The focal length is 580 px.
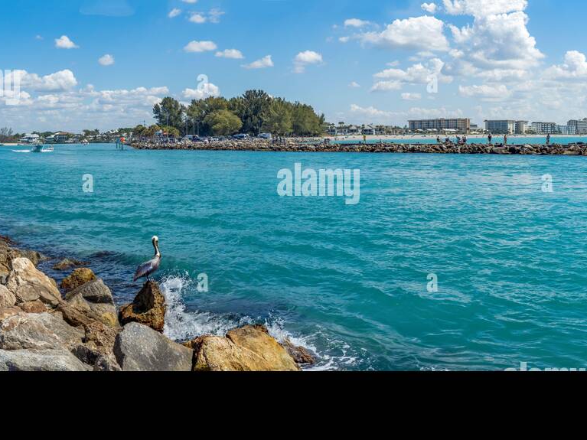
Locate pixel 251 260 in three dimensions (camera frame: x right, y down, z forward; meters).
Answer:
(-1.47, 1.43, 20.41)

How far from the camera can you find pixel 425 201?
36171mm

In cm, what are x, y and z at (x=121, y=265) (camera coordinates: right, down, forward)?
(-592, 158, 2018)

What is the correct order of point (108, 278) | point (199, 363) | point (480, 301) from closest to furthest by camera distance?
point (199, 363), point (480, 301), point (108, 278)

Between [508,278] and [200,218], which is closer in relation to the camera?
[508,278]

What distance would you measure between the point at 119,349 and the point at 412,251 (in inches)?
559

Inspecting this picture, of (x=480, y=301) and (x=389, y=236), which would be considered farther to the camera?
(x=389, y=236)

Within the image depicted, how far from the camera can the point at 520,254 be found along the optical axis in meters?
20.2

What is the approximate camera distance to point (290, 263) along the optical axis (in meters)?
19.8

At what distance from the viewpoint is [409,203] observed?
35159 millimetres

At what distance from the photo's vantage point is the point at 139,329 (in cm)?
932

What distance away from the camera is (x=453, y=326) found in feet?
43.3

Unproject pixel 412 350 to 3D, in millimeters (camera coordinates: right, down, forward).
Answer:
(2471, 2721, 11911)

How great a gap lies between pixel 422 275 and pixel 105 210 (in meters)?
22.7

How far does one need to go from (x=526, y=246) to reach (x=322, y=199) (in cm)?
1879

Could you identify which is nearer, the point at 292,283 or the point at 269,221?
the point at 292,283

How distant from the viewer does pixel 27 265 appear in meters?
14.6

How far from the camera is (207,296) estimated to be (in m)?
16.3

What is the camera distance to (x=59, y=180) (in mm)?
59653

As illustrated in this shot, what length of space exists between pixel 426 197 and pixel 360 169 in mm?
33465

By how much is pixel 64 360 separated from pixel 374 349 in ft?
21.3

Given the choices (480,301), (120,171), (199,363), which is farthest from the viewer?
(120,171)

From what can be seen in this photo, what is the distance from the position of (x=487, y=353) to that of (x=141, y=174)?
5945 centimetres
